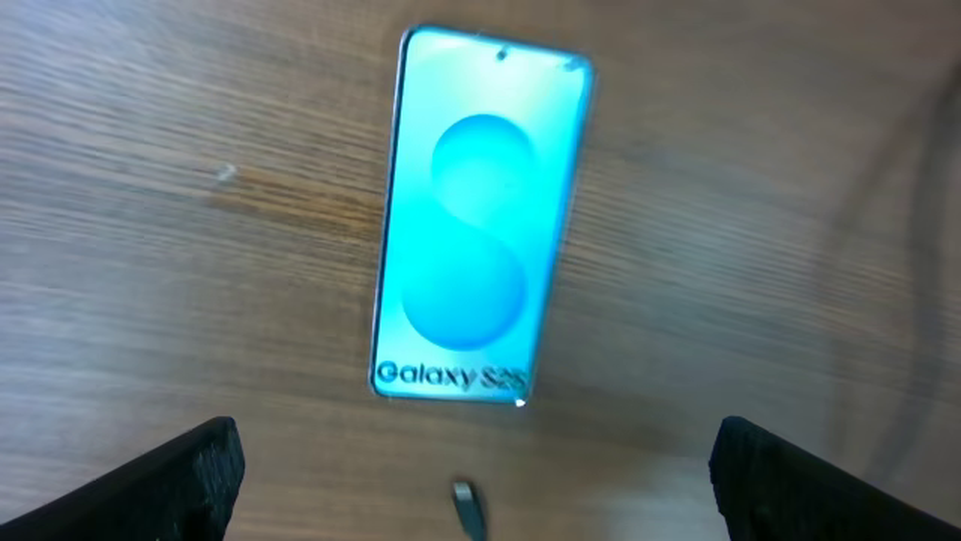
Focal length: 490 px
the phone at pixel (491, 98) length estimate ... 0.15 meters
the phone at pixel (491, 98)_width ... 0.07 meters
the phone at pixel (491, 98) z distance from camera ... 0.18 meters
